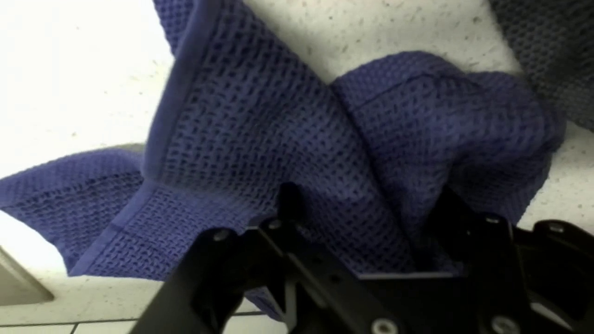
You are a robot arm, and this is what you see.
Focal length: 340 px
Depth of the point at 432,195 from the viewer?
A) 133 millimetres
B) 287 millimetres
A
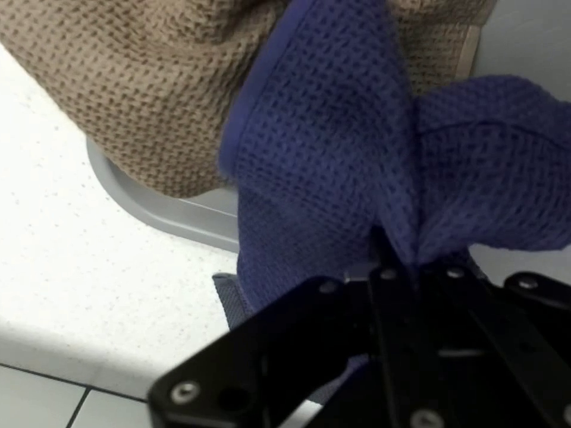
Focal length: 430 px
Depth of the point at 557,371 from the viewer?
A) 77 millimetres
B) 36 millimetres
A
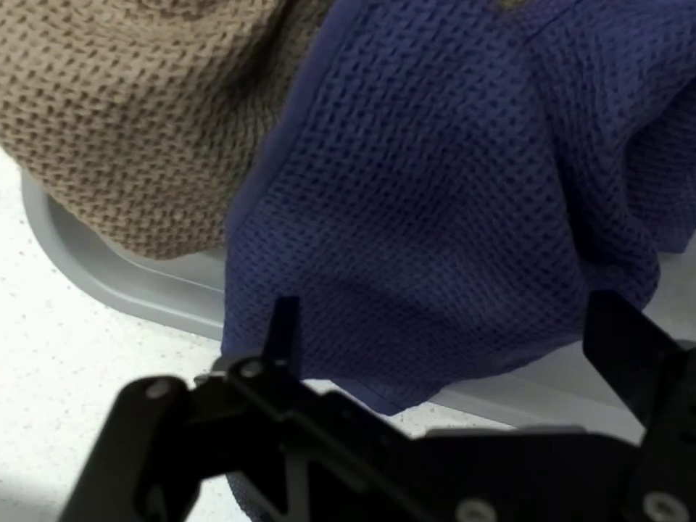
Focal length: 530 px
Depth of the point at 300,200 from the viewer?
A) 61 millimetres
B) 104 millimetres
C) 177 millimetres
C
